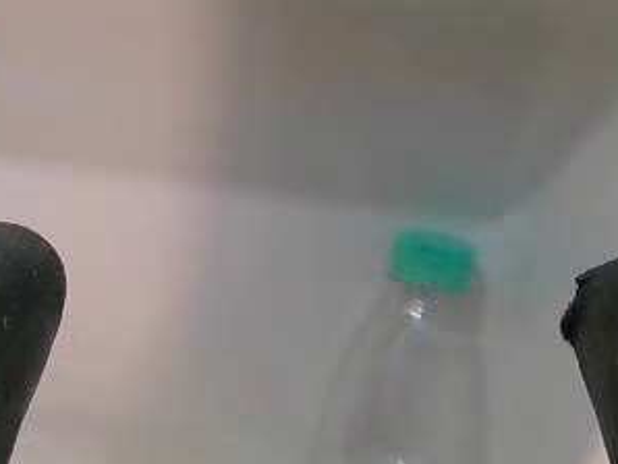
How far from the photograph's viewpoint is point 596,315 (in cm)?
9.9

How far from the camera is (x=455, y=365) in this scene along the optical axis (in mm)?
305

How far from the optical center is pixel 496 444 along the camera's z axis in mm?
297

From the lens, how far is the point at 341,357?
0.321m

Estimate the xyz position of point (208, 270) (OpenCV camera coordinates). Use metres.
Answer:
(-0.038, 0.015, 0.310)

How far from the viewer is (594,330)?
0.327 feet

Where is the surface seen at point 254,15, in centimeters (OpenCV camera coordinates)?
(-1.8, -6.8, 26.3)

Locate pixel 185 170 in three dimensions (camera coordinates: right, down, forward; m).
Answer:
(-0.044, -0.021, 0.293)

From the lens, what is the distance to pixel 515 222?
0.960ft

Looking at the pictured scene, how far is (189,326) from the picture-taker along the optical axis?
0.320 meters

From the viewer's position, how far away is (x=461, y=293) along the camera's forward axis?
30.0cm

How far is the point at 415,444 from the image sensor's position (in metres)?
0.311
